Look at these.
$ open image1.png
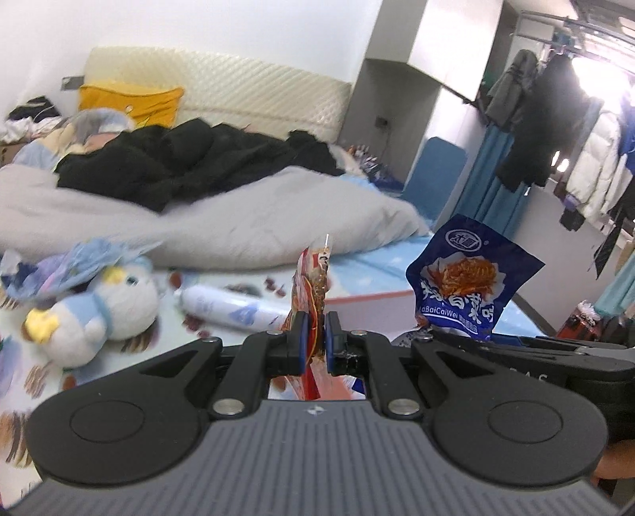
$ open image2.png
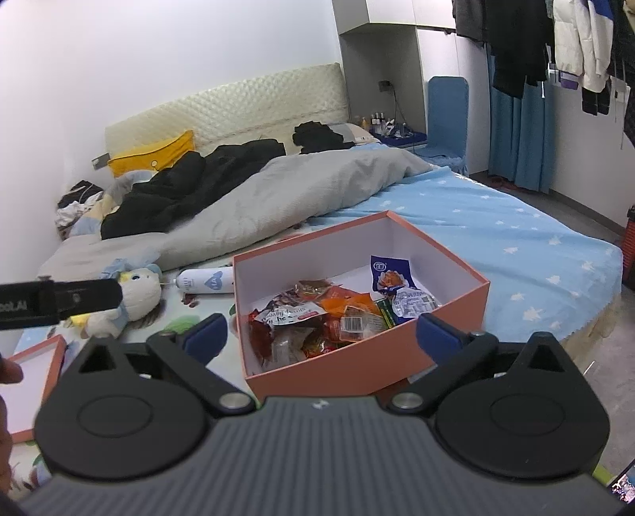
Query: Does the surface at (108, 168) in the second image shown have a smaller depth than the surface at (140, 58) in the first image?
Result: no
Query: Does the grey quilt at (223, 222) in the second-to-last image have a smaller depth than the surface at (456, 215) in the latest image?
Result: yes
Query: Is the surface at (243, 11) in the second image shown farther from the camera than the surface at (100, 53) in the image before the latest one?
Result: yes
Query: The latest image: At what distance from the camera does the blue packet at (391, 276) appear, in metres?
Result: approx. 0.54 metres
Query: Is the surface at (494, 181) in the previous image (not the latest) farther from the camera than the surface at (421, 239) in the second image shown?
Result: yes
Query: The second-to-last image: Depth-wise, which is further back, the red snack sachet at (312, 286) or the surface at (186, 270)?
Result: the surface at (186, 270)
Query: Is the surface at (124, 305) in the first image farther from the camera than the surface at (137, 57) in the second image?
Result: no
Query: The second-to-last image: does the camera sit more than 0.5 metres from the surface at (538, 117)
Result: yes
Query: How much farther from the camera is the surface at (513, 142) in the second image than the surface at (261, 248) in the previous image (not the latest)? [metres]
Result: 1.28 metres
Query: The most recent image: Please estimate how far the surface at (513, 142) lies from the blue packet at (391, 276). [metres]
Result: approx. 2.21 metres
